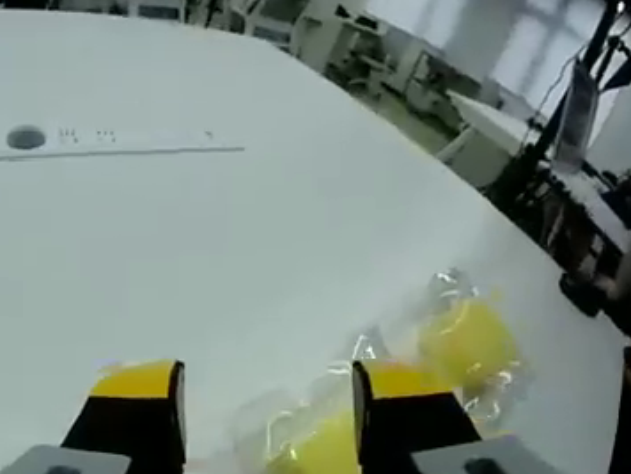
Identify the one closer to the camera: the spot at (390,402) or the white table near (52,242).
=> the spot at (390,402)
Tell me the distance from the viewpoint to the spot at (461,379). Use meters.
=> ~0.269 m
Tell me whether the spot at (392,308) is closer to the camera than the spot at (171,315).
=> no
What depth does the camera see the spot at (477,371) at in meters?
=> ~0.267 m
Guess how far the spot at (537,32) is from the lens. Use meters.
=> ~3.611 m
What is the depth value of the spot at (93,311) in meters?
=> ~0.209 m
